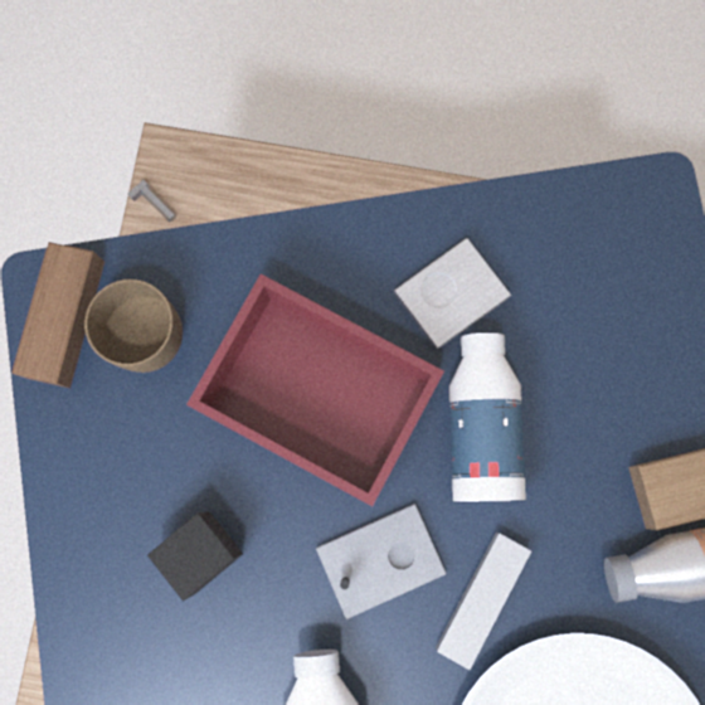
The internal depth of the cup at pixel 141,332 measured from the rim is 0.044 m.
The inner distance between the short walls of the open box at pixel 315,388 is 0.130 m.
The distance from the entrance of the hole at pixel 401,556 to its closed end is 0.005 m.
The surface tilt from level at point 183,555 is 0 deg.
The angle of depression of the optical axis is 81 deg.
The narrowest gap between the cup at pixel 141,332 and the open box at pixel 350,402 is 0.035 m.
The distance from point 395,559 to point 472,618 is 0.067 m.
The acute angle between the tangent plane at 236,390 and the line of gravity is 90 deg.
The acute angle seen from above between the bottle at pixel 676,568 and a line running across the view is 10 deg.
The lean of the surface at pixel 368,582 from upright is 90 deg.
